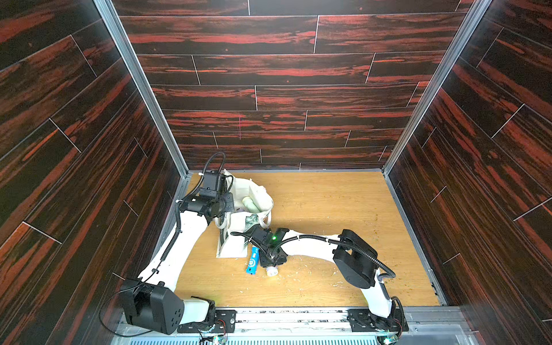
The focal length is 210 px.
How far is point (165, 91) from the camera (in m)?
0.894
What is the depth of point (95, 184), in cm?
65.4
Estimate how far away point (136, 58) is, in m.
0.799
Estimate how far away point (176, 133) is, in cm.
106.3
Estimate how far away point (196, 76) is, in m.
0.838
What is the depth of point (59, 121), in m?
0.535
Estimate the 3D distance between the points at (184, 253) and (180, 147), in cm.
80.3
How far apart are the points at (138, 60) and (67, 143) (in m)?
0.438
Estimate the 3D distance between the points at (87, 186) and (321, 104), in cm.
88.7
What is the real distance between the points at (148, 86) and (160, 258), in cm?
77.9
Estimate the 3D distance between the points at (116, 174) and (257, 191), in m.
0.503
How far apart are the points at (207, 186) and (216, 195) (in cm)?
3.8
